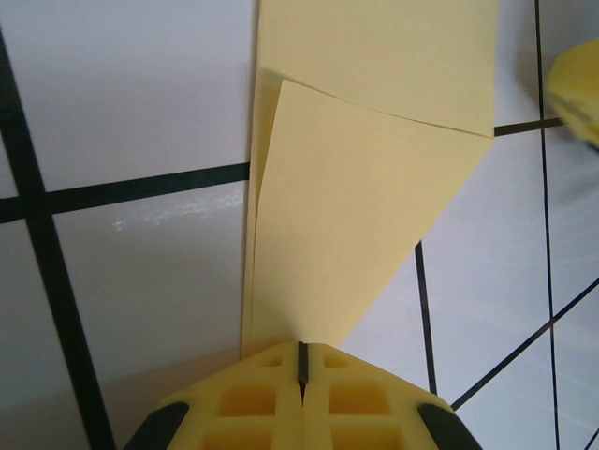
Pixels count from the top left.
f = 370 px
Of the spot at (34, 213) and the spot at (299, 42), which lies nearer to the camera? the spot at (34, 213)
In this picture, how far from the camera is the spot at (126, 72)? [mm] 70 millimetres
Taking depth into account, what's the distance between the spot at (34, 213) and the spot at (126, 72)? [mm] 31 millimetres
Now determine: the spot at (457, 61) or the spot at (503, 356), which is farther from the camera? the spot at (503, 356)
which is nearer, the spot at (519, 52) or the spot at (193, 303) the spot at (193, 303)
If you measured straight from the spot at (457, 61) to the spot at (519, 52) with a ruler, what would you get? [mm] 49 millimetres
